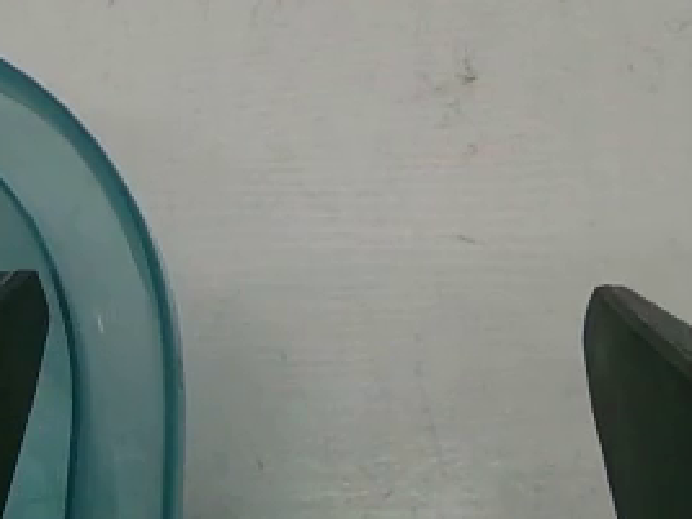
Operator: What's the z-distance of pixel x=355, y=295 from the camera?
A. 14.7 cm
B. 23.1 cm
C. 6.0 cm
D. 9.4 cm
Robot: B
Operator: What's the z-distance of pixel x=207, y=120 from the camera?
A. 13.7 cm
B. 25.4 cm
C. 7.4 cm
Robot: B
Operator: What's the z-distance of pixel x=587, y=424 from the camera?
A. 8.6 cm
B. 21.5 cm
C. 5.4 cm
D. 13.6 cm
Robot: B
